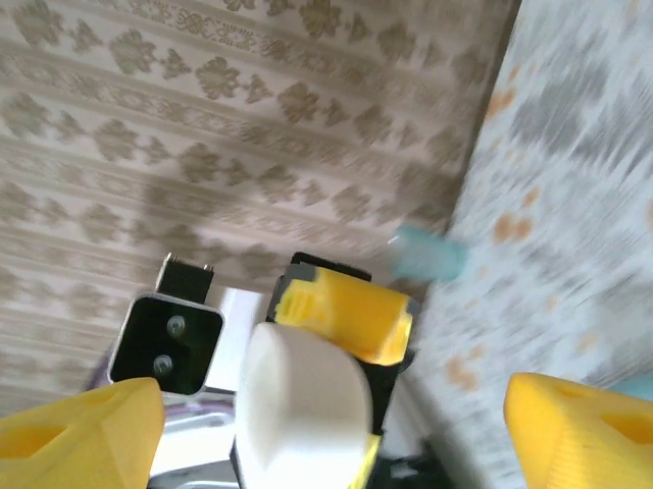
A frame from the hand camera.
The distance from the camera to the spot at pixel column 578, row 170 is 408 millimetres.
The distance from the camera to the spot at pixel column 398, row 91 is 687 millimetres.
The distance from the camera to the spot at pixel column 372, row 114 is 689 millimetres.
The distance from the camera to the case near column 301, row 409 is 88 millimetres.
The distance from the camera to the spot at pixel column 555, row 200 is 430 millimetres.
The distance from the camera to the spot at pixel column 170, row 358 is 174 millimetres.
